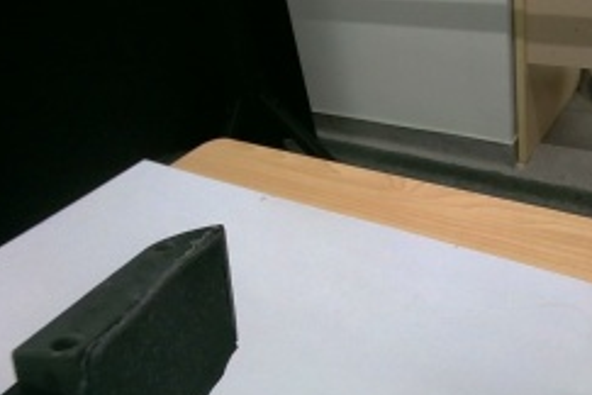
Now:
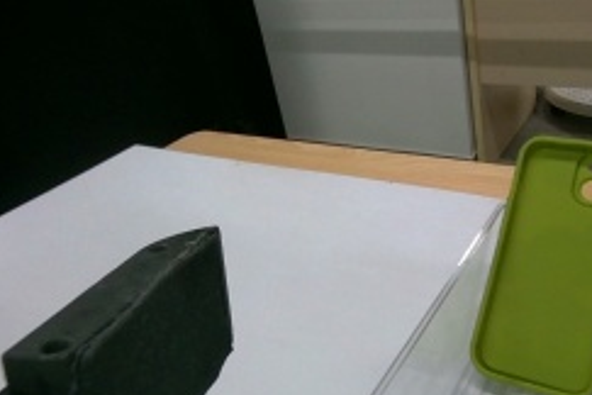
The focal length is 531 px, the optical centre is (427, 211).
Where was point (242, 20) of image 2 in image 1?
out of view
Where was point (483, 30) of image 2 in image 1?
[534, 3]
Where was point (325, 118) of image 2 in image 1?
[353, 92]
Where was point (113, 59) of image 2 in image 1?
[127, 30]
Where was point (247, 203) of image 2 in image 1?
[276, 263]
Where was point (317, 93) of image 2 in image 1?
[346, 66]
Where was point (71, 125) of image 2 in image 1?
[83, 103]
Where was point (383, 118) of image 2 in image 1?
[417, 95]
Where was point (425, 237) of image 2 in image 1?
[510, 346]
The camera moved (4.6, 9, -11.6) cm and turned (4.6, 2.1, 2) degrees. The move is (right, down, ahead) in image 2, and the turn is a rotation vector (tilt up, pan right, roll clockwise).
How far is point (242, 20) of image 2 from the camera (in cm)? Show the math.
Match in image 1: out of view, so can't triangulate
Estimated depth ≈ 152.1 cm
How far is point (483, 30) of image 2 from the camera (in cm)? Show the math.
Match in image 1: (534, 3)
Lens distortion: small
Without the rotation = (534, 3) rotated by (-4.6, -2.1, -2) degrees = (505, 49)
Parallax in x = 505 − 483 = 22 px
Pixels from centre = 505 − 427 = 78 px
Depth = (focal length × move right − pixels from centre × move ahead) ÷ parallax = (531 × 4.6 − 78 × (-11.6)) ÷ 22 = (2442.6 − (-904.8)) ÷ 22 = 3347.4 ÷ 22 = 152.2 cm
